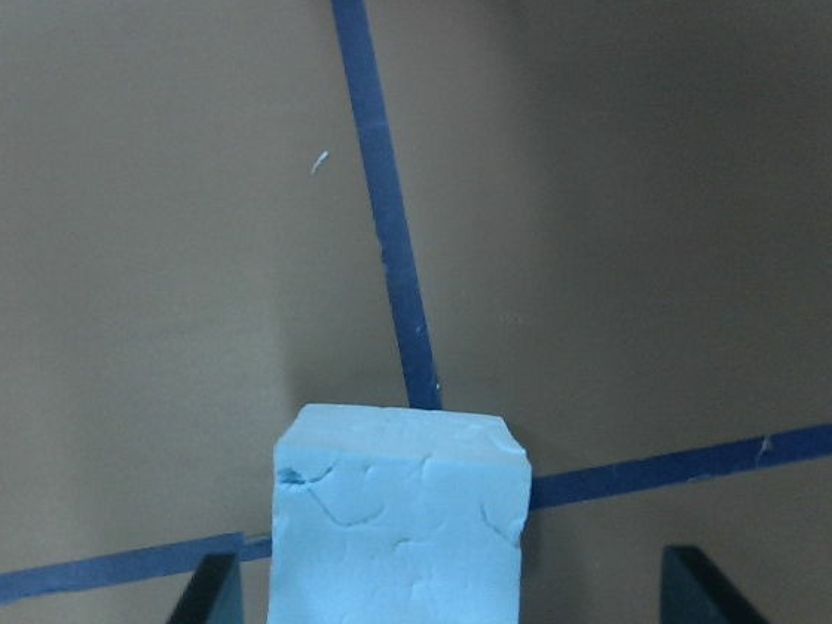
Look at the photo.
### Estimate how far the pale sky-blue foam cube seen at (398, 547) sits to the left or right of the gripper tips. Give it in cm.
left by 1.1 centimeters

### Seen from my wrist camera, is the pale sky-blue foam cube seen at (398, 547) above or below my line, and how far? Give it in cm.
up by 0.6 centimeters

